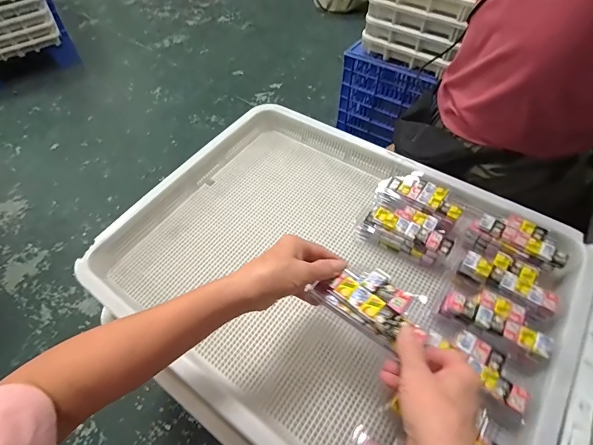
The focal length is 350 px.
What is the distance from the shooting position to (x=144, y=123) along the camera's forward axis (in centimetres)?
179.8

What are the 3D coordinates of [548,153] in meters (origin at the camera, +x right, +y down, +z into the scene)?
(0.441, -0.121, 0.638)

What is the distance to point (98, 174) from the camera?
160.9 cm

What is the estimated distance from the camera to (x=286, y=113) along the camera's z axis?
0.724 meters

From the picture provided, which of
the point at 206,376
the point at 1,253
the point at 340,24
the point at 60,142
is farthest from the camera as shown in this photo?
the point at 340,24

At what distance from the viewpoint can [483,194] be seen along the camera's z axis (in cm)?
59.4

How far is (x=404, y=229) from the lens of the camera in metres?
0.540

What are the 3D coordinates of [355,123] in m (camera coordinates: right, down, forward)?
(0.258, -0.435, 1.562)

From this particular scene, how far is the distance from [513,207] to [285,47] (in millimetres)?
1983

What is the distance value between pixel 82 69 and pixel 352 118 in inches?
66.51

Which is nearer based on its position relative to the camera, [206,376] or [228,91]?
[206,376]

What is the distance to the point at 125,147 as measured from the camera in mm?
1709

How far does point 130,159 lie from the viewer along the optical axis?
1646 mm

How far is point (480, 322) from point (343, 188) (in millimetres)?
334

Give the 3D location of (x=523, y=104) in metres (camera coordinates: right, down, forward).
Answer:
(0.360, -0.187, 0.578)

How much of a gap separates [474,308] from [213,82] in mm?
1925

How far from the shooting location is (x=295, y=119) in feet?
2.361

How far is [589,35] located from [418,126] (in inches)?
12.98

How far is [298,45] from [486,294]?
2.141 m

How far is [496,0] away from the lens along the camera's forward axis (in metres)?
0.581

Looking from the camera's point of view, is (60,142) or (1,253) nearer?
(1,253)

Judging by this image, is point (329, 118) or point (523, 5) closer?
point (523, 5)

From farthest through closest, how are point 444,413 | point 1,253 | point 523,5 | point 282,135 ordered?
point 1,253
point 282,135
point 523,5
point 444,413
